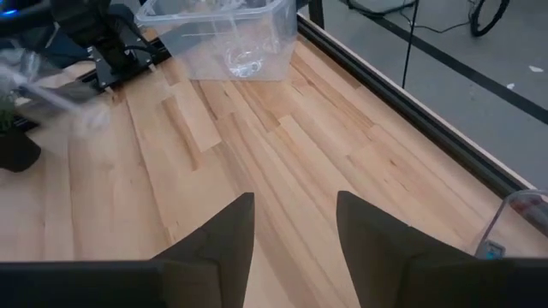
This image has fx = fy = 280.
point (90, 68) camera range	682 millimeters
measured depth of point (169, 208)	417 millimeters
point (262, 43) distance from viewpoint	451 millimeters
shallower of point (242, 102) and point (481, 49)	point (242, 102)
